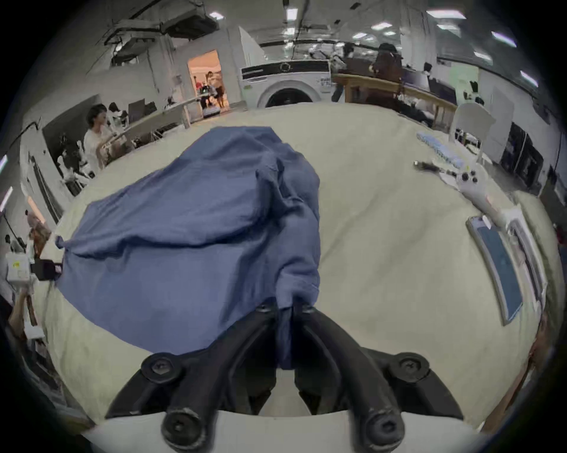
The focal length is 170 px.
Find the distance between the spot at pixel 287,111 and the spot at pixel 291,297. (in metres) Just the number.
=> 0.689
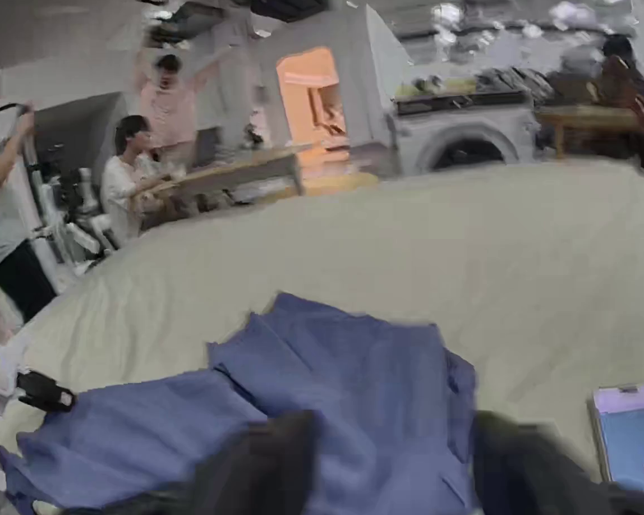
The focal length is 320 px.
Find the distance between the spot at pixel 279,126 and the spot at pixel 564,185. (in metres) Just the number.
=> 6.294
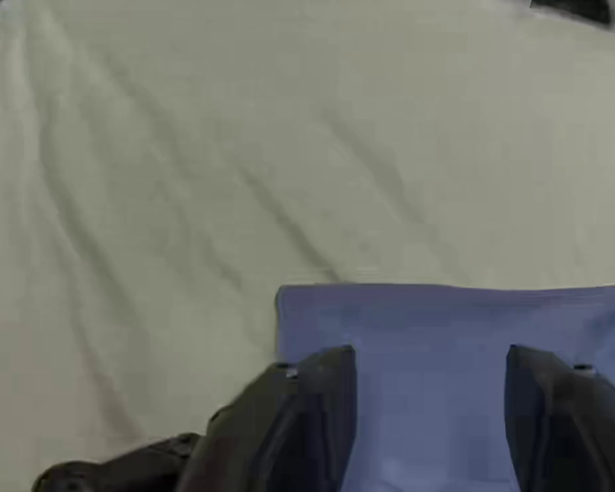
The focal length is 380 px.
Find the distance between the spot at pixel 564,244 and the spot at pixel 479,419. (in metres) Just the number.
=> 0.208
